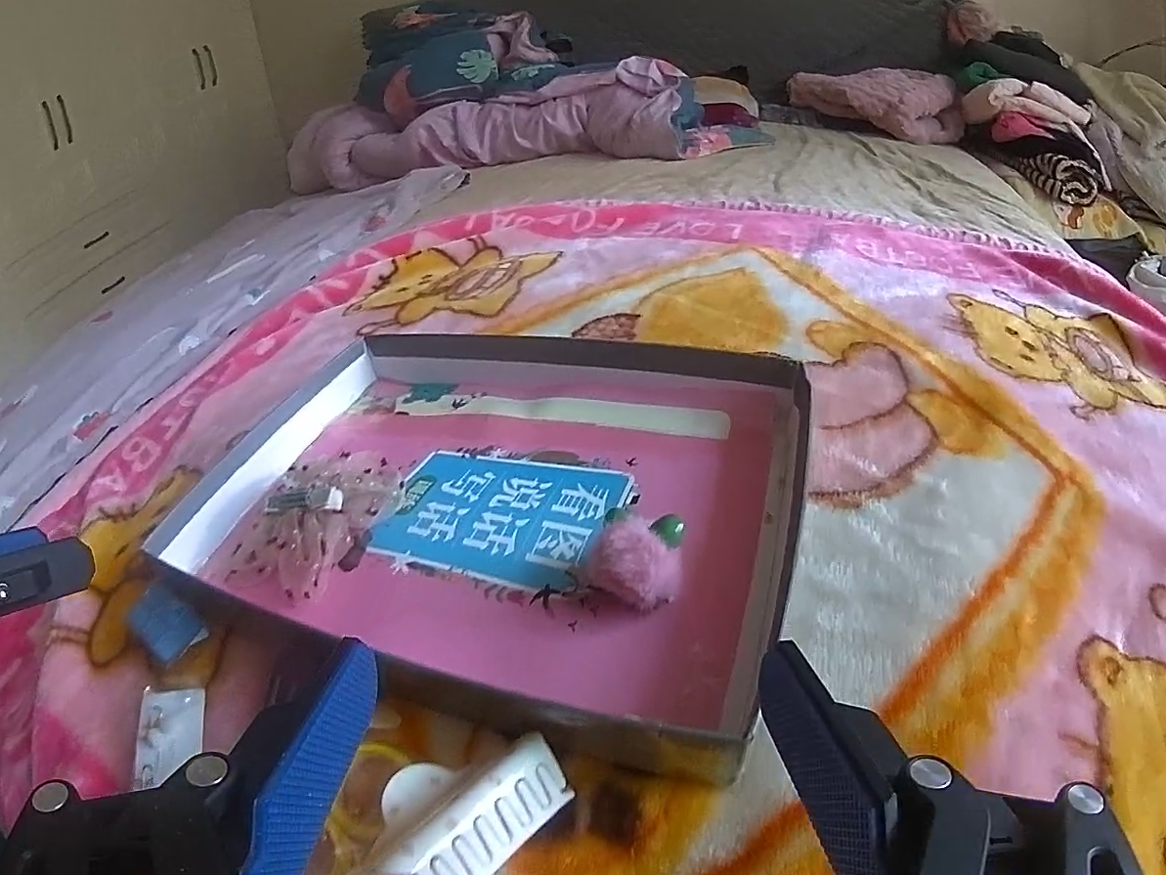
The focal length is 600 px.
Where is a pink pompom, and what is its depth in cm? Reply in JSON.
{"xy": [629, 560], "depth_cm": 22.5}
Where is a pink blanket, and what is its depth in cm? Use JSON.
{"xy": [1063, 555], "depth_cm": 21.9}
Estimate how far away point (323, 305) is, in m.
0.602
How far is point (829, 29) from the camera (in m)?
1.300
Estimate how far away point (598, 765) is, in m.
0.198
